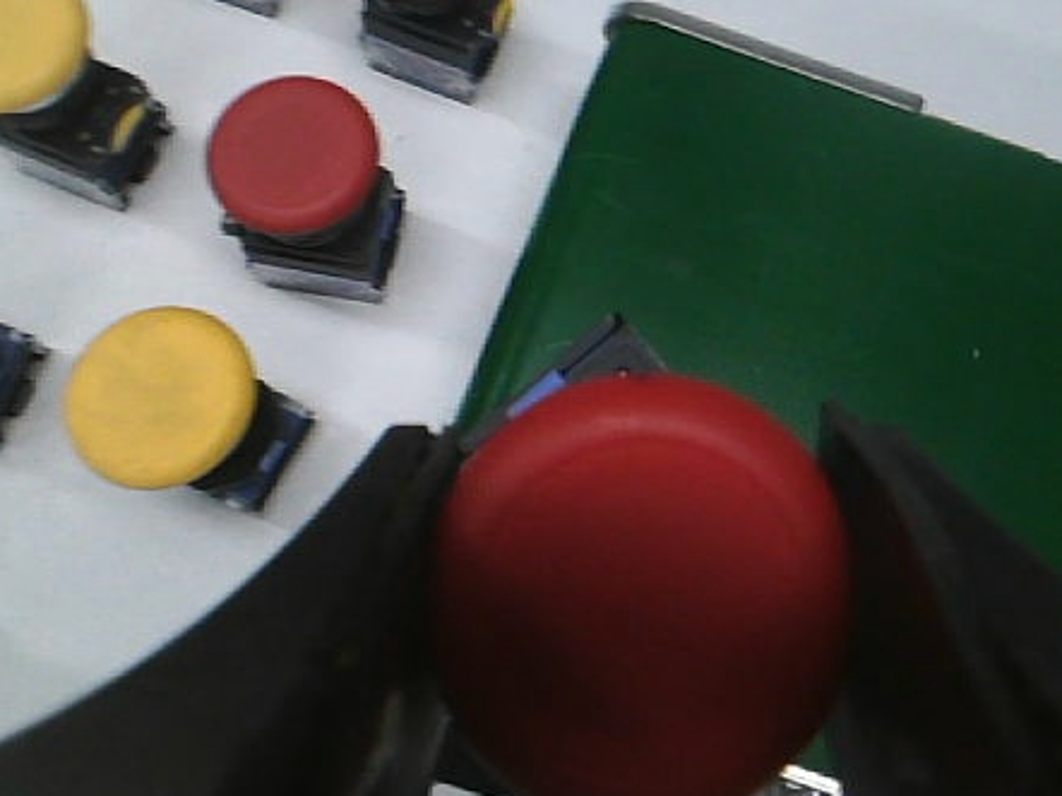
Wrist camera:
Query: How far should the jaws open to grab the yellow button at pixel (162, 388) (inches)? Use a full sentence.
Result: Side to side, the width of the yellow button at pixel (162, 388) is about 1.5in.
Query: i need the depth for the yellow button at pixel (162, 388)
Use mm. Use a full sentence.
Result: The camera sees the yellow button at pixel (162, 388) at a depth of 246mm.
